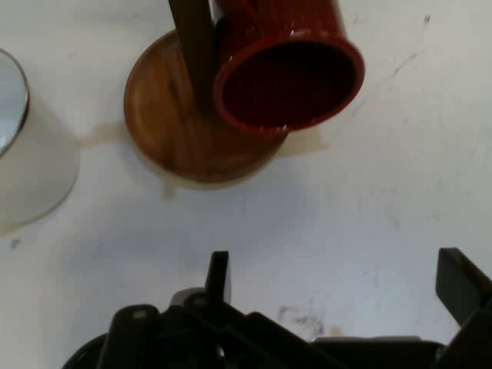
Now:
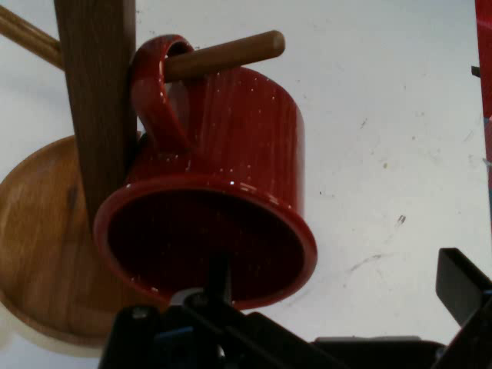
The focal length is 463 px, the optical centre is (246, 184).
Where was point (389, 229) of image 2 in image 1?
[418, 32]
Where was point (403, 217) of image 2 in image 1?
[428, 16]
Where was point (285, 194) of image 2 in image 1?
[332, 26]
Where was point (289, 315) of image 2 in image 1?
[355, 120]
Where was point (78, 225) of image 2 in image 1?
[187, 106]
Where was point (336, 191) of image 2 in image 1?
[367, 15]
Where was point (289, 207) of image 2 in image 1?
[337, 35]
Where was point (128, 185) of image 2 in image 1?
[229, 57]
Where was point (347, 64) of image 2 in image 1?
out of view
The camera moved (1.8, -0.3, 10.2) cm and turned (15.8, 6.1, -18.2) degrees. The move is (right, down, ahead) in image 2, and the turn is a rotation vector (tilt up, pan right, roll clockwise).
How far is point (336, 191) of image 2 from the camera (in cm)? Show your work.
Same point in image 1: (367, 15)
Lens distortion: small
Without the rotation = (367, 15) rotated by (-15.8, -6.1, 18.2) degrees = (335, 185)
Disparity in y = 185 - 191 = -6 px, too small to triangulate
Depth ≈ 35.2 cm
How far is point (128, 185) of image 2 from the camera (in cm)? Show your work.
Same point in image 1: (229, 57)
Lens distortion: small
Without the rotation = (229, 57) rotated by (-15.8, -6.1, 18.2) degrees = (201, 179)
Disparity in x = 201 - 128 = 73 px
Pixels from centre = 201 - 246 = -45 px
Depth = (focal length · move right - pixels from centre · move ahead) / disparity = (463 · 1.8 - (-45) · 10.2) / 73 = (833.4 - (-459)) / 73 = 1292.4 / 73 = 17.7 cm
